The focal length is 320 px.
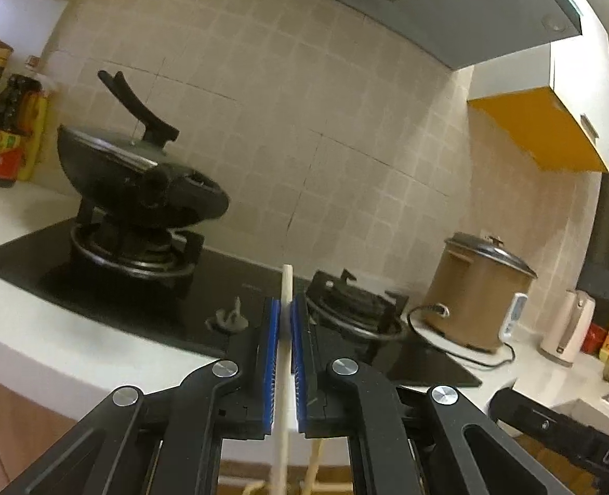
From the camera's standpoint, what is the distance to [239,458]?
9.04 inches

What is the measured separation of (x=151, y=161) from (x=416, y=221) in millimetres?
791

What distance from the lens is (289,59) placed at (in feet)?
2.372

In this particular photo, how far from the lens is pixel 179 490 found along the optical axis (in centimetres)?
4.3

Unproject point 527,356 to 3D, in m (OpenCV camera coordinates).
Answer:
(0.674, 0.339, 0.752)

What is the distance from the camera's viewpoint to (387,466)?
0.051 metres

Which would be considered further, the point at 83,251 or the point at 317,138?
the point at 317,138

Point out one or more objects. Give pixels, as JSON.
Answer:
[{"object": "pale chopstick", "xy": [282, 381]}]

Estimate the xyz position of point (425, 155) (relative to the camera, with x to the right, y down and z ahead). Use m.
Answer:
(0.367, -0.271, 0.889)

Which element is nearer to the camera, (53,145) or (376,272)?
(53,145)

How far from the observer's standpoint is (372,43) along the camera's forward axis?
2.523 feet

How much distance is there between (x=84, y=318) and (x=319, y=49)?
812 mm

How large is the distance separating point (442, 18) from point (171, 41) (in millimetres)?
721

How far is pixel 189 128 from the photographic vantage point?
698 millimetres

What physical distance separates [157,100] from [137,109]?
33.0 centimetres

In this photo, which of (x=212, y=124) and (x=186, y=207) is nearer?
(x=186, y=207)

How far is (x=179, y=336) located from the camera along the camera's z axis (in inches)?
12.03

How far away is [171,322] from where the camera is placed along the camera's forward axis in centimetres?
32.4
